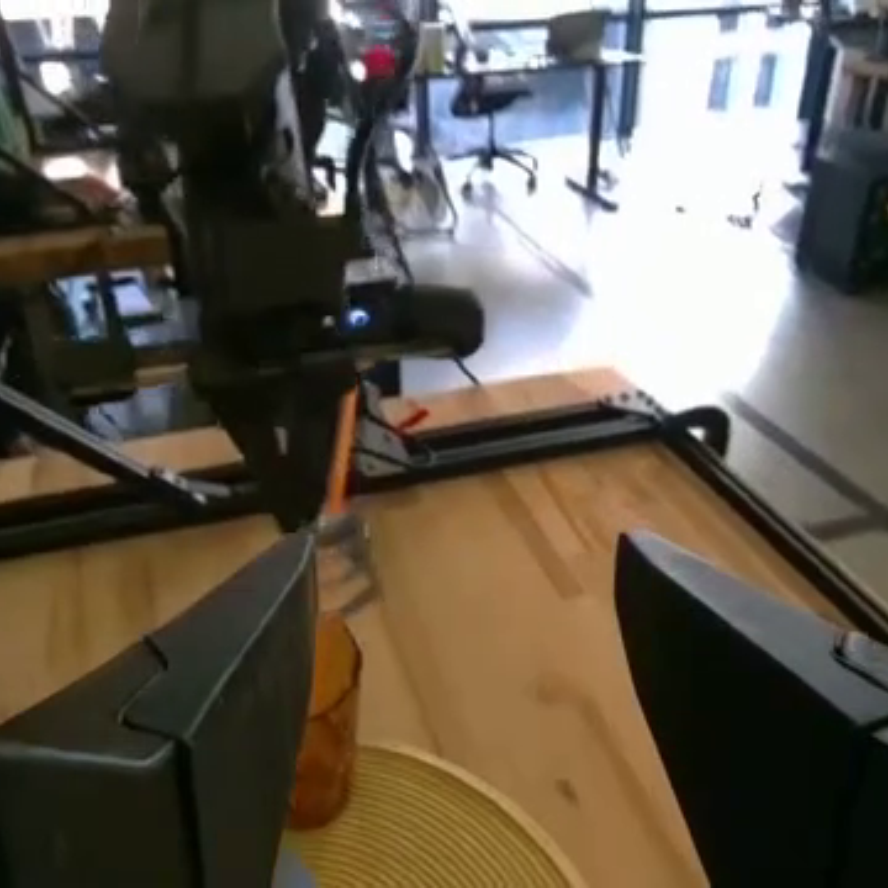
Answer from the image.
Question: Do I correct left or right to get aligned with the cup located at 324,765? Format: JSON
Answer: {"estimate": "left"}

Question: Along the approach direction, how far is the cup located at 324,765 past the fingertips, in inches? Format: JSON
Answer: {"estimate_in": 10.7}

